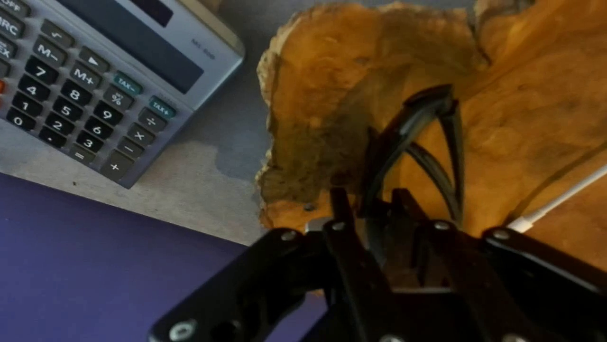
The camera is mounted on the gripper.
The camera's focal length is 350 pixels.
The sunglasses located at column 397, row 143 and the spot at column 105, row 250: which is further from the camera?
The spot at column 105, row 250.
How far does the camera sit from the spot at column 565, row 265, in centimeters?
About 10.3 cm.
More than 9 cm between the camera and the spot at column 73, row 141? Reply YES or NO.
YES.
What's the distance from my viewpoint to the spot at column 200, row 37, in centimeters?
About 15.7 cm.
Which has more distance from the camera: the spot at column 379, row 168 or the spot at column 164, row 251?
The spot at column 164, row 251.
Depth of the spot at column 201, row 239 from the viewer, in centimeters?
About 29.5 cm.
